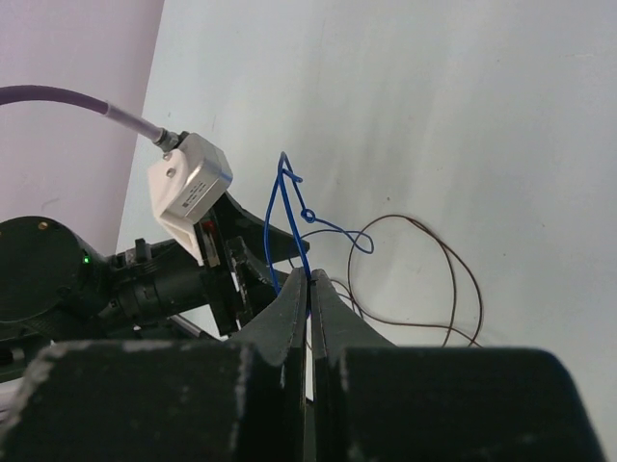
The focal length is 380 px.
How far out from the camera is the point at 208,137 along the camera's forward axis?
60.4 cm

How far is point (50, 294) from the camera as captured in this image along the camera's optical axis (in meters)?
0.205

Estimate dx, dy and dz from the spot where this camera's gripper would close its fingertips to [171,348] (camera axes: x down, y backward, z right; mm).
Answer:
(-6, 115, -12)

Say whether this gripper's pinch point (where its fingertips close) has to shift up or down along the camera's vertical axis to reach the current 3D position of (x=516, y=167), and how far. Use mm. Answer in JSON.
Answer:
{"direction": "up", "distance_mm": 74}

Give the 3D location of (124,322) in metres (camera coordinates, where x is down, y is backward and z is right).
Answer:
(0.063, -0.264, -0.133)

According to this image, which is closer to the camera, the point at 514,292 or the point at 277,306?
the point at 277,306

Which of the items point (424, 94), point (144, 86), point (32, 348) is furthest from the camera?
point (144, 86)

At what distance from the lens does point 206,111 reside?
0.613m

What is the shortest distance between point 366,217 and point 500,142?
148 mm

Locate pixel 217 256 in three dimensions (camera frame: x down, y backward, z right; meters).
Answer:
(0.016, -0.261, -0.066)

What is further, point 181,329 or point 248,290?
point 181,329

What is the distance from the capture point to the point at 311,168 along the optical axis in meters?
0.466

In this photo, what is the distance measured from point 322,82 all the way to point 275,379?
1.545 feet

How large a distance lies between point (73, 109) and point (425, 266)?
2.276 feet

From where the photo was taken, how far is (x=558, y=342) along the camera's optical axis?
0.296m

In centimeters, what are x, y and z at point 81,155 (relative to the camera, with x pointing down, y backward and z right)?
(-15.1, -72.1, -44.7)

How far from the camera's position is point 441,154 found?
368 mm

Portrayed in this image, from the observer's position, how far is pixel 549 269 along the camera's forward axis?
11.96 inches

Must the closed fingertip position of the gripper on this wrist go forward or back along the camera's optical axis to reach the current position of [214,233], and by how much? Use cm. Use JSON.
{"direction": "forward", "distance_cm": 11.4}

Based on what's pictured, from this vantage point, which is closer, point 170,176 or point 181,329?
point 170,176

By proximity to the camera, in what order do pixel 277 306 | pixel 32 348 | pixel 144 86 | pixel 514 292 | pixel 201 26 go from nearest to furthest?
1. pixel 277 306
2. pixel 32 348
3. pixel 514 292
4. pixel 201 26
5. pixel 144 86

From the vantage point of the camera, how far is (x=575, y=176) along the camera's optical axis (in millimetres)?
298

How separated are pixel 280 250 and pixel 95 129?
23.16 inches

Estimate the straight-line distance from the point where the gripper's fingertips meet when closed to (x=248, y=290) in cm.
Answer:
12.6

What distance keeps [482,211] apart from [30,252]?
0.338 meters

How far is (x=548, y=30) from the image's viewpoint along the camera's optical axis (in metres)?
0.318

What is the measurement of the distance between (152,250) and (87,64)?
60.9 cm
